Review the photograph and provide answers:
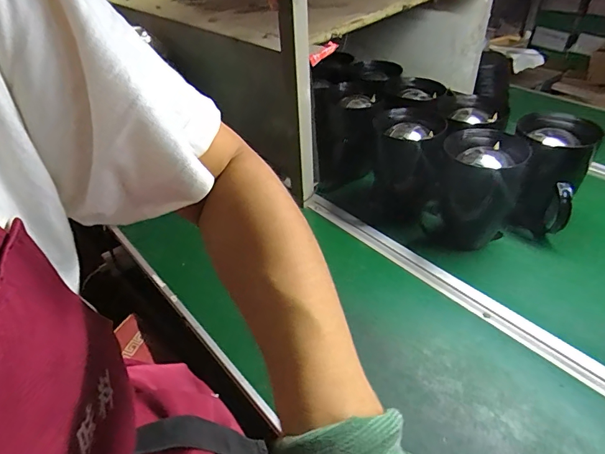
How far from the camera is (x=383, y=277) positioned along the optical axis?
71.0cm

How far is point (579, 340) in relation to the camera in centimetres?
62.9

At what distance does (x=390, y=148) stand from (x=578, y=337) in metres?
0.434

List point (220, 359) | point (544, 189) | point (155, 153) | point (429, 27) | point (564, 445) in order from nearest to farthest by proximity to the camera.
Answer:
point (155, 153) < point (564, 445) < point (220, 359) < point (544, 189) < point (429, 27)

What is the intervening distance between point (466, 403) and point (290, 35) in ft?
1.983

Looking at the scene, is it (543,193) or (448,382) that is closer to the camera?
(448,382)

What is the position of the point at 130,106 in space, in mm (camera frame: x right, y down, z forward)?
(-86, -61, 209)

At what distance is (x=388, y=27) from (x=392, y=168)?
531 millimetres

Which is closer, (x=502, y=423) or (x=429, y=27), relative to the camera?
(x=502, y=423)

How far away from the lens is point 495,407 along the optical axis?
522mm

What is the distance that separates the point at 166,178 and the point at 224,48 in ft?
2.483

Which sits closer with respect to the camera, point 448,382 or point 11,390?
point 11,390

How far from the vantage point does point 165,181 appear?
0.781 feet

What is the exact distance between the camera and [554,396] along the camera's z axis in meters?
0.533

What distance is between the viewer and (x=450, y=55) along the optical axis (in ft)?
3.479

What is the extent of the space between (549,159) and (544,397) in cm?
37.6

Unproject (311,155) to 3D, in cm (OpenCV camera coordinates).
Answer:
(1.7, -14.0, 80.7)

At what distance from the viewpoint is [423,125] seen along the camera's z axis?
0.760m

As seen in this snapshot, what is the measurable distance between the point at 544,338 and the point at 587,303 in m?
0.131

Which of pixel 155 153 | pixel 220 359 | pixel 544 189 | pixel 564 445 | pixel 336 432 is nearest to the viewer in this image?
pixel 336 432

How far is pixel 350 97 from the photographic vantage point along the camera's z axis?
0.885 metres

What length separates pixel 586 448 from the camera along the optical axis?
486 millimetres

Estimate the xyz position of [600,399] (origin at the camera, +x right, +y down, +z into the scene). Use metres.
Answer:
(0.381, 0.221, 0.532)
